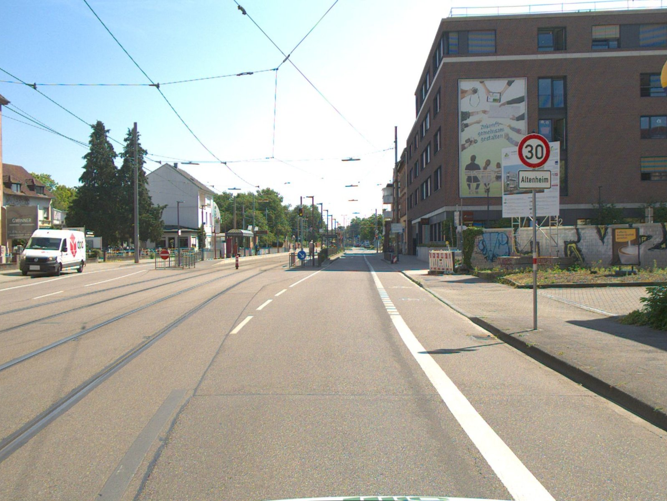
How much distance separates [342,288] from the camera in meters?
24.7

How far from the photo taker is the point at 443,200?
5026cm

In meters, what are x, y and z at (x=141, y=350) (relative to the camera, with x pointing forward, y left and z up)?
(10.18, 2.86, -1.42)

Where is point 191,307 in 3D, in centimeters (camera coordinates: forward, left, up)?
(1740, 363, -138)

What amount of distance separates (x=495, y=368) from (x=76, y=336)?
7.41 metres

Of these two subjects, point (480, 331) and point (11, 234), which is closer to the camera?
point (480, 331)

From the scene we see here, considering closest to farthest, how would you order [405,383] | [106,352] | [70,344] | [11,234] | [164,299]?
[405,383]
[106,352]
[70,344]
[164,299]
[11,234]

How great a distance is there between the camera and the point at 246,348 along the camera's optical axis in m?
10.2

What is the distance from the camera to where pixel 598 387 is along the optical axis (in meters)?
7.47

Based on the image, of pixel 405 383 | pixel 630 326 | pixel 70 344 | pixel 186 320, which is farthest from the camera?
pixel 186 320

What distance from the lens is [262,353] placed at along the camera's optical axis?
32.3ft

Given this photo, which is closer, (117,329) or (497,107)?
(117,329)

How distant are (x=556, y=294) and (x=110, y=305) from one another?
12513mm

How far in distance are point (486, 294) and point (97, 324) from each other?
11.9m

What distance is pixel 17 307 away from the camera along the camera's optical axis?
60.4ft

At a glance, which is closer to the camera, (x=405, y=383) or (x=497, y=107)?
(x=405, y=383)

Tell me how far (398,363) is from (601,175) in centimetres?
4428

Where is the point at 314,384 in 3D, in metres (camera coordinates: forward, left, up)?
(7.62, 0.21, -1.44)

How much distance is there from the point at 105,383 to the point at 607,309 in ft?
38.9

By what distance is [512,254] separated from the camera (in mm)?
31563

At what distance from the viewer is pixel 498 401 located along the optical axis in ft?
22.3

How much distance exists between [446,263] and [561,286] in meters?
11.8

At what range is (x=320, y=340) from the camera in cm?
1124
